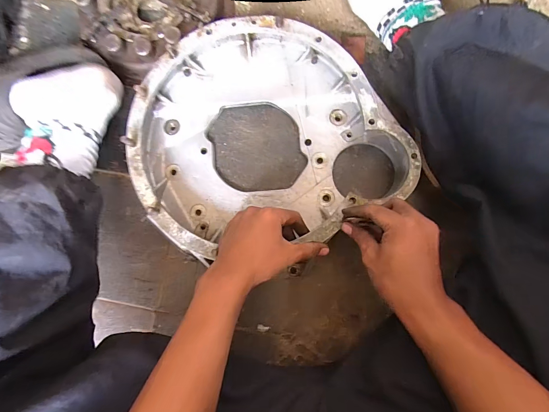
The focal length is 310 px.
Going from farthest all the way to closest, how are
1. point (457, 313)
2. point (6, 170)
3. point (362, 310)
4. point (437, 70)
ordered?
point (362, 310) → point (437, 70) → point (6, 170) → point (457, 313)

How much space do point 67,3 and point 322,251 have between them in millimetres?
597

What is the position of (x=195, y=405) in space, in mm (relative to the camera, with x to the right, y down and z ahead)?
(-70, 177, 278)

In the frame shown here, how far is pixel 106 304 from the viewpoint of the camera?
49.8cm

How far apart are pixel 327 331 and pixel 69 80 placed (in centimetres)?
51.5

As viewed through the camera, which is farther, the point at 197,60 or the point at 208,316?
the point at 197,60

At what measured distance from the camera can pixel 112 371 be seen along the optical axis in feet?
1.071

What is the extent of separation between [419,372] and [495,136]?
0.894ft

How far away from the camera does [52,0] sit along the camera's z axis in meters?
0.547

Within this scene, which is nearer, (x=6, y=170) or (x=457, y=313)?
(x=457, y=313)

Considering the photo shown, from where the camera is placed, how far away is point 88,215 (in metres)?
0.402

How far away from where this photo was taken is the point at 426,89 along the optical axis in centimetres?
40.7

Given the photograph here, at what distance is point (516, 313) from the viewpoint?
0.955 ft

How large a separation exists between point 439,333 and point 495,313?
6.9cm

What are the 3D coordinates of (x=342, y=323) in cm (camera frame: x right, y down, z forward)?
(10.5, 18.2, 48.3)

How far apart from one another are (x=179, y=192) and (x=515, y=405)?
0.460 m

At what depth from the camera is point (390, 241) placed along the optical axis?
331 millimetres

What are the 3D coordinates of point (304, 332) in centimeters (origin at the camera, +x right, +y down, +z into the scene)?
(4.7, 19.8, 49.0)

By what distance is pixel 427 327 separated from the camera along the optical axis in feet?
0.974

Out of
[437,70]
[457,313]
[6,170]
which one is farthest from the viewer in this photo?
[437,70]

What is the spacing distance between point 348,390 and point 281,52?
0.478 metres

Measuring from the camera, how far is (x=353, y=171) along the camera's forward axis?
0.488 metres

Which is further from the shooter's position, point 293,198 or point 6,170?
point 293,198
